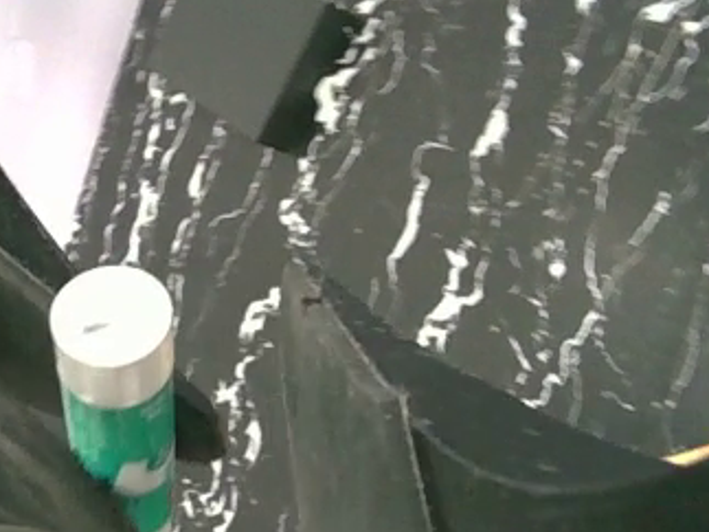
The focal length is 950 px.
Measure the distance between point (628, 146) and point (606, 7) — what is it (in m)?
0.075

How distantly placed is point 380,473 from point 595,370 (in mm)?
389

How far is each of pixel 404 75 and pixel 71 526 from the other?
0.442 m

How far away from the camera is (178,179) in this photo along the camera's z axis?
696mm

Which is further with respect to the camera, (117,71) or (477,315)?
(117,71)

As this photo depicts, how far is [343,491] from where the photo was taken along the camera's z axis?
107 mm

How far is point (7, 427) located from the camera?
16.7 cm

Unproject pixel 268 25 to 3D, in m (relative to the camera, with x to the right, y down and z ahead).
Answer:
(-0.057, -0.160, 0.627)

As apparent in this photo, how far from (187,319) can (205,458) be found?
47.5 cm

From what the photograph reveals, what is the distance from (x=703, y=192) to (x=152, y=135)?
16.56 inches

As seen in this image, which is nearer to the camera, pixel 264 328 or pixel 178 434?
pixel 178 434

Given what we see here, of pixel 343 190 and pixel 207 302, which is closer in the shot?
pixel 343 190

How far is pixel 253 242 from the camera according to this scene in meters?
0.630

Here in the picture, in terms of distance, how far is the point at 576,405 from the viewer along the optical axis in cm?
46.9

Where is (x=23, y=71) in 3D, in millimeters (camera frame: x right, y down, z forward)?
(-281, -164, 765)

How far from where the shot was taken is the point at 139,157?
2.414ft

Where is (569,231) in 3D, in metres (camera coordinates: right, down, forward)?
(0.100, -0.018, 0.487)

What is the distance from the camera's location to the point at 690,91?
0.463 metres

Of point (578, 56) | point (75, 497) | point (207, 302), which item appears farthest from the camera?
point (207, 302)

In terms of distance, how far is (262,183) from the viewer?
63.5 cm

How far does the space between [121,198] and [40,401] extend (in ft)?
1.899

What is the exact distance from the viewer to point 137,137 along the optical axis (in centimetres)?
74.1

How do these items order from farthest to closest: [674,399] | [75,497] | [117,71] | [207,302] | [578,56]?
1. [117,71]
2. [207,302]
3. [578,56]
4. [674,399]
5. [75,497]
